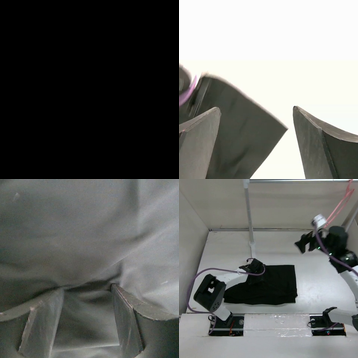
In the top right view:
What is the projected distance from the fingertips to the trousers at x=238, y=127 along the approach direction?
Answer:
14.2 cm
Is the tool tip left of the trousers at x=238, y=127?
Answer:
Nope
